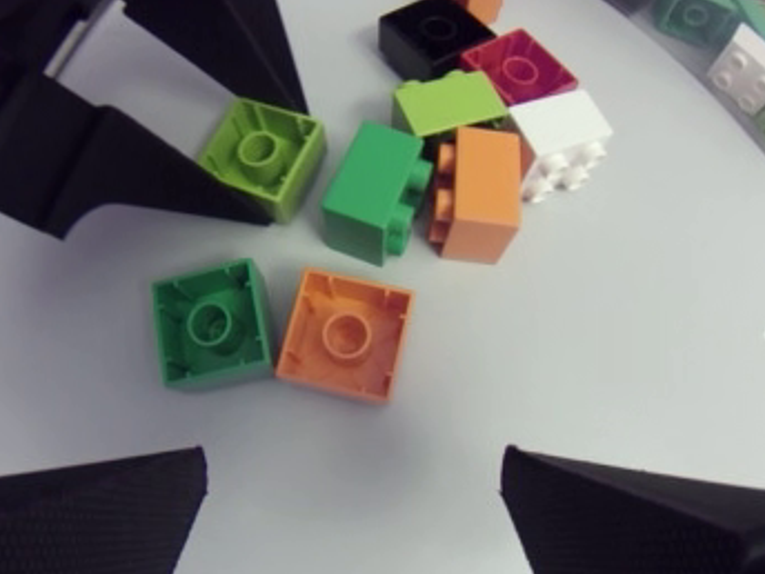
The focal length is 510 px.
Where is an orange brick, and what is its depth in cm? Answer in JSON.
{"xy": [343, 343], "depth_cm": 14.4}
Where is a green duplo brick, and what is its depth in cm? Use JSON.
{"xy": [372, 199], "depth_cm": 13.5}
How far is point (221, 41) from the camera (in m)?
0.125
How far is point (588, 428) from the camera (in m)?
0.151
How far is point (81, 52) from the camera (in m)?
0.192
